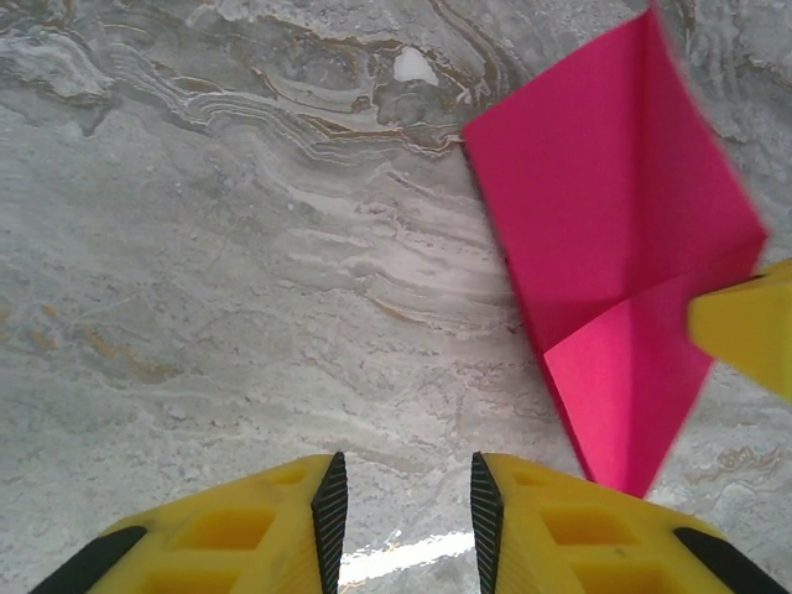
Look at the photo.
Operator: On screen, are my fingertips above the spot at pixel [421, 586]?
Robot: yes
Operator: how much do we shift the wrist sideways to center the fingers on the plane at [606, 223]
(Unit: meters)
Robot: right 0.081 m
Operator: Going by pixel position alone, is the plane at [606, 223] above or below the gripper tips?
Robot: above
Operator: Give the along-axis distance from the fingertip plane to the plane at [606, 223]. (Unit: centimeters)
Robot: 12.5 cm
